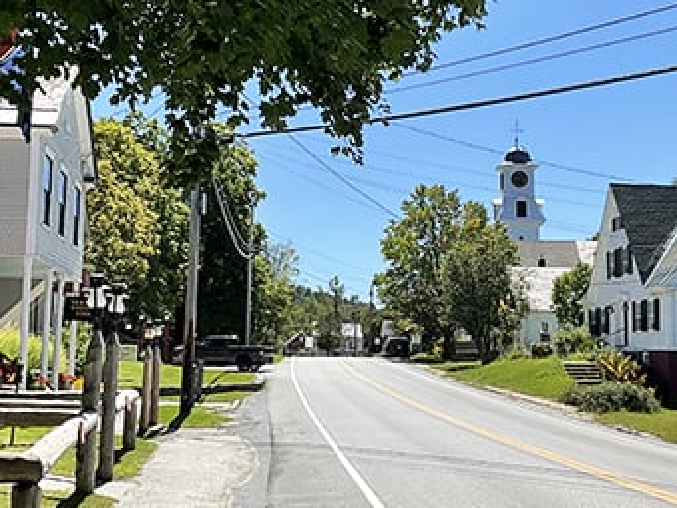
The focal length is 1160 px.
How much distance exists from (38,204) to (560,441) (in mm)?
13776

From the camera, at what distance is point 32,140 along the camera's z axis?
27.7 metres

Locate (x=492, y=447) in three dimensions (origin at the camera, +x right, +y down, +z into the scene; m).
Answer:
(3.28, 4.10, 24.67)

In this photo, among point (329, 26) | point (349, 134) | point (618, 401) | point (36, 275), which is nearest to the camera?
point (329, 26)

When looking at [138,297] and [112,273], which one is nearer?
[112,273]

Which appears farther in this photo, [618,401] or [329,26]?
[618,401]

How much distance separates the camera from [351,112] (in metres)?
7.84

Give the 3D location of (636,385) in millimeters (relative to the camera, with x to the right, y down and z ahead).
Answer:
(11818, 5212, 45888)

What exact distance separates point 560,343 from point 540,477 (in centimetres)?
4393

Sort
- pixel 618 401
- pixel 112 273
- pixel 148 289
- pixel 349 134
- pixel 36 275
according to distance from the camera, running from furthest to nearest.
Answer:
pixel 148 289 > pixel 112 273 > pixel 618 401 > pixel 36 275 > pixel 349 134

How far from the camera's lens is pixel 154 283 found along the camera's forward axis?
65432 millimetres

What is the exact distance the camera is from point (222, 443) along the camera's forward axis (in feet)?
81.5

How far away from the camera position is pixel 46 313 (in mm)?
30597

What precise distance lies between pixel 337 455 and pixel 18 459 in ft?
42.9

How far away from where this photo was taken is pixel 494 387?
57075mm

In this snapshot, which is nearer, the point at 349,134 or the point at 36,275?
the point at 349,134

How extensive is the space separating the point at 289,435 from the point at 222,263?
2001 inches

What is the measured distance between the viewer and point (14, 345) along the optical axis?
35711 mm

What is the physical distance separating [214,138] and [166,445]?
15.8 m

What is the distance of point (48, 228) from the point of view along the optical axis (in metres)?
30.0

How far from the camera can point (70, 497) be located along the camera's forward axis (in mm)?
15165

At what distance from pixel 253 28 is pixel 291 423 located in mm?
25316

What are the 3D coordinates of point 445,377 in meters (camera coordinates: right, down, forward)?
(6.10, 7.05, 66.42)
